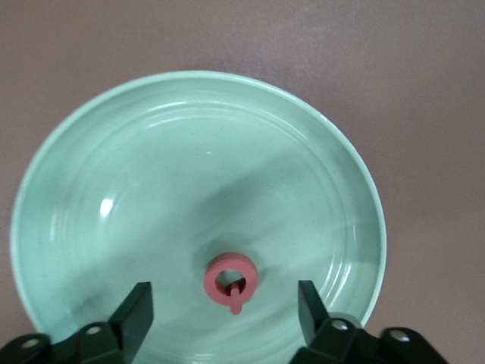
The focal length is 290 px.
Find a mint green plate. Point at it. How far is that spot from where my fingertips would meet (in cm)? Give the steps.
Where the fingertips would meet: pixel (224, 290), depth ≈ 16.4 cm
Mint green plate: pixel (180, 168), depth ≈ 16.7 cm
Forward = object depth - fingertip depth = 16.7 - 16.4 = 0.3 cm
Right of the fingertips ≈ -2.5 cm
Down from the fingertips ≈ -6.8 cm
Total distance = sqrt(forward^2 + right^2 + down^2) = sqrt(0.3^2 + (-2.5)^2 + (-6.8)^2) = 7.3 cm
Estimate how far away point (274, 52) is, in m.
0.16
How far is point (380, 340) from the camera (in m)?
0.10
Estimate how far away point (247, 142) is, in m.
0.16
